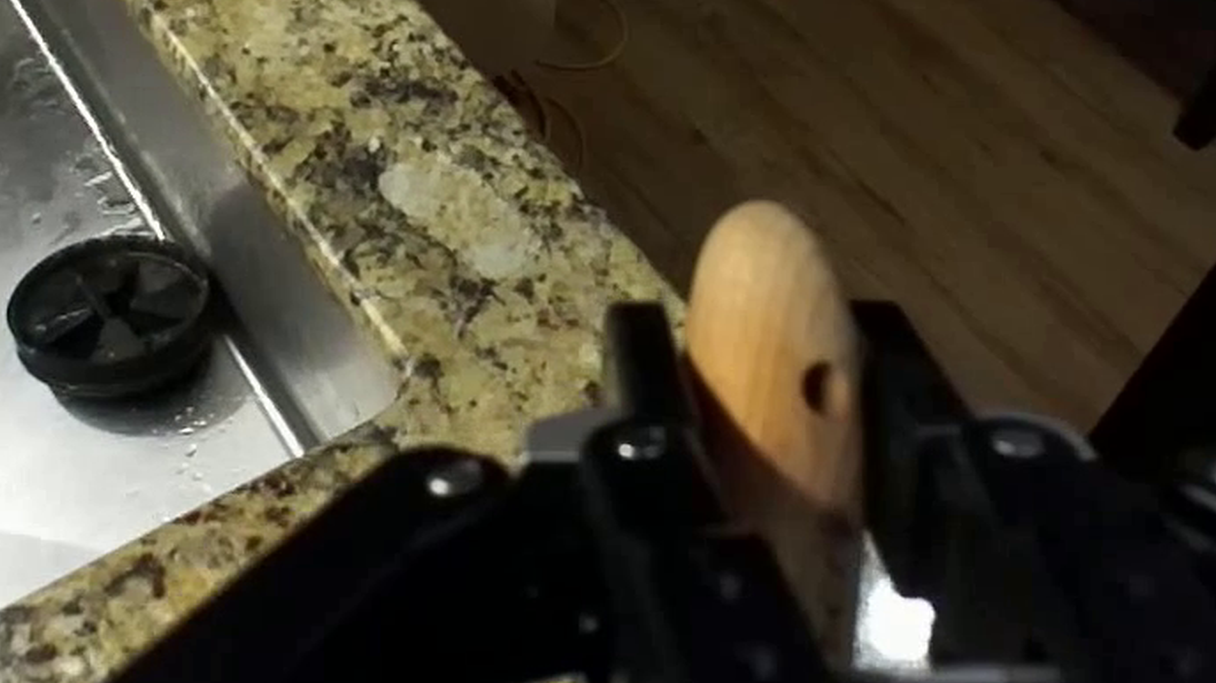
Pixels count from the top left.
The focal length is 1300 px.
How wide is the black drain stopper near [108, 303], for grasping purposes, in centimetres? approx. 8.5cm
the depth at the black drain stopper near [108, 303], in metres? approx. 0.561m
